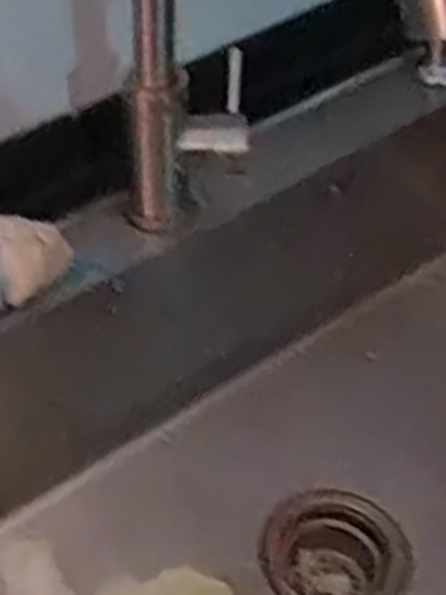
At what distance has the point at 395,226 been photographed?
0.903m

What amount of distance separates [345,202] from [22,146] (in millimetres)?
277

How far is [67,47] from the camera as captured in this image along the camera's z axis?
0.724 metres

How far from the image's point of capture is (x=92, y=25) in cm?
69.4

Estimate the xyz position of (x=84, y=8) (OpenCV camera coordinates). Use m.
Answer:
(-0.097, -0.202, 0.690)

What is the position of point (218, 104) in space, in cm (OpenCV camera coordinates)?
(-0.4, -13.4, 69.6)

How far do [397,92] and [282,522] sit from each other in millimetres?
378

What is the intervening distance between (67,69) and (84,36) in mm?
37

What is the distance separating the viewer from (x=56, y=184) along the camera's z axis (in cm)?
75.2

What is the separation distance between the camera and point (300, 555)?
80.4 cm

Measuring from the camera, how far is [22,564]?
26.02 inches

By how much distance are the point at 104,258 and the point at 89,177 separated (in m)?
0.070

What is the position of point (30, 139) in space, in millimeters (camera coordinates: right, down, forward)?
(-145, -119, 742)

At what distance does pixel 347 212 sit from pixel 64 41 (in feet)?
0.939

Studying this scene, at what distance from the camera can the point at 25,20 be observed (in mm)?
727

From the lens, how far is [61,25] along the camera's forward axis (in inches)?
28.10

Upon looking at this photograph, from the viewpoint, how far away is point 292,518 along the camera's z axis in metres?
0.800

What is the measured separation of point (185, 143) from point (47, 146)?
11.4cm
